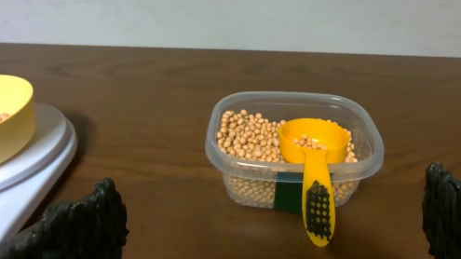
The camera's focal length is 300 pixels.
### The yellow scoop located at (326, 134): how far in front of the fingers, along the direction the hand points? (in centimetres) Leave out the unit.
19.6

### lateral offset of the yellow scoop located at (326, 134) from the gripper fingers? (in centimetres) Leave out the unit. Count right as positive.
6.2

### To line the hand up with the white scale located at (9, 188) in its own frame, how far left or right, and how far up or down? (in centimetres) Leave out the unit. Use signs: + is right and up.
-22.9, -11.4

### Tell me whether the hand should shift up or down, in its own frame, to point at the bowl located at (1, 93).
down

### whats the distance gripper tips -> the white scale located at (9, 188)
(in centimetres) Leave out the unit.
29.0

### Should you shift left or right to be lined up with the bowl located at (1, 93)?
left

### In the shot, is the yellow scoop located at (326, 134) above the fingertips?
yes

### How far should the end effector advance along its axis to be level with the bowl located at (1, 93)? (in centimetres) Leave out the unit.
21.3

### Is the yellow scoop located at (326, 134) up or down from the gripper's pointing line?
down

